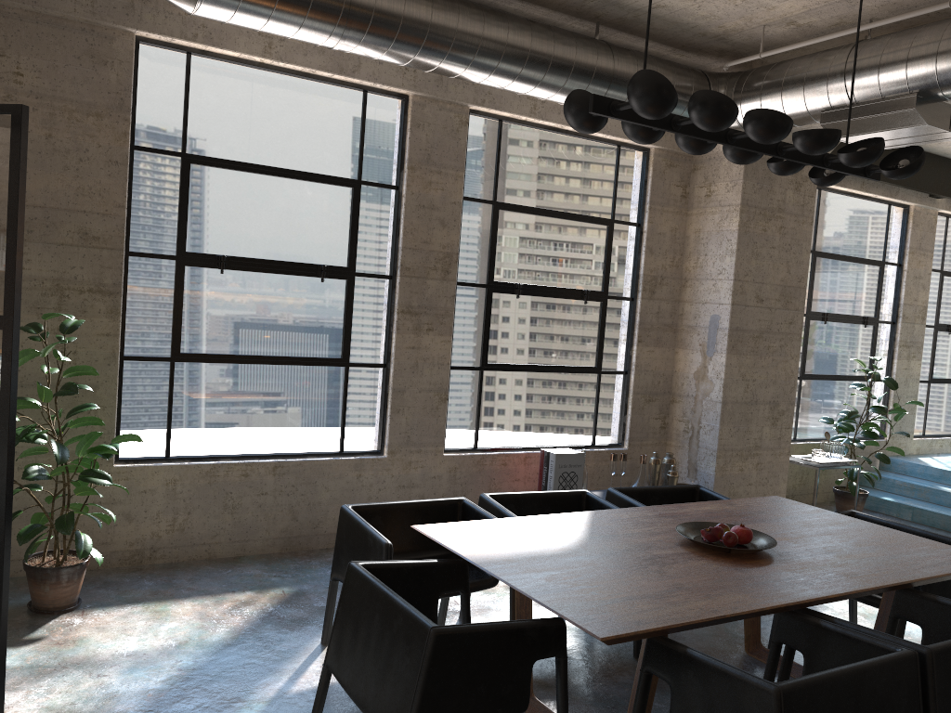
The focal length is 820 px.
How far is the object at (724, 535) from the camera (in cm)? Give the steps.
Edge pixels: (701, 535), (752, 536)
Real span ≈ 23.2 cm
Span in pixels = √((752 − 701)² + (536 − 535)²) = 51 px
Depth = focal length × real span / span in pixels = 820 × 23.2 / 51 = 373.0 cm
